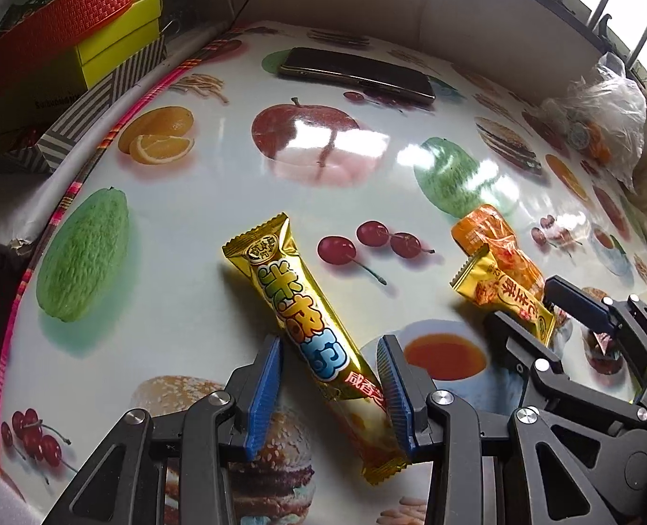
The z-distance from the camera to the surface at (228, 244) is 5.5 inches.
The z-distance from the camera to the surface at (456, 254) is 6.7 inches.
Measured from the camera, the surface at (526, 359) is 4.7 inches away.
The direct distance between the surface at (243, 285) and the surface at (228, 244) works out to 0.9 inches.
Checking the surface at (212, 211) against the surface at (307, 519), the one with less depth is the surface at (307, 519).
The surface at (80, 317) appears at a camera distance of 4.5 inches.
